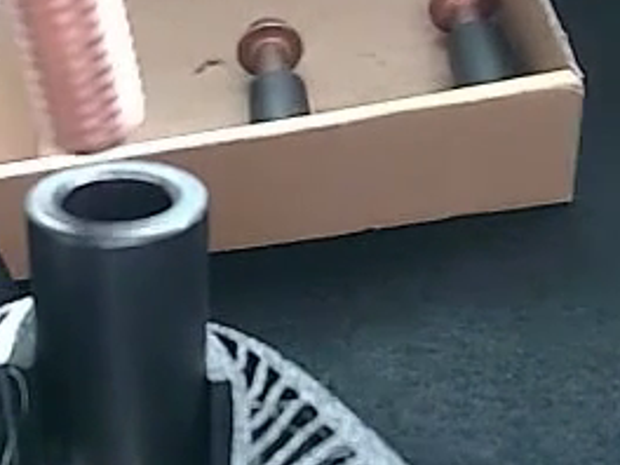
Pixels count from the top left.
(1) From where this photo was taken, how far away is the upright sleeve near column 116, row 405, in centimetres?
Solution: 11.8 centimetres
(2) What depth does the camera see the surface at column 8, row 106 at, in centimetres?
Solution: 32.2 centimetres
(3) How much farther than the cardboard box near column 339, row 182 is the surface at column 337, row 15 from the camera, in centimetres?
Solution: 8.2 centimetres
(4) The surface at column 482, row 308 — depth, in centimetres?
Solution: 27.5 centimetres
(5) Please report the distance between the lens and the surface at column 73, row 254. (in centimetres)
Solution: 11.3 centimetres
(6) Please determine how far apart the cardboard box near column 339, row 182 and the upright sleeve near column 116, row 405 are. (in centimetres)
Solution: 17.3 centimetres
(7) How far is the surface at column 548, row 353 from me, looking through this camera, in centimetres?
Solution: 26.4 centimetres
